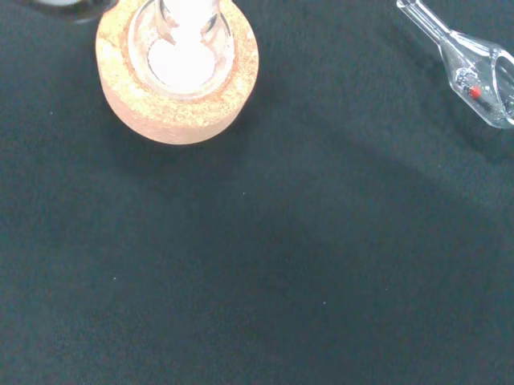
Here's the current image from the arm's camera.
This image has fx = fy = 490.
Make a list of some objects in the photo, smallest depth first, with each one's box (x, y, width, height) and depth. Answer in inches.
1. clear glass flask: [128, 0, 107, 99], 9.1 in
2. clear glass flask: [397, 0, 117, 128], 11.9 in

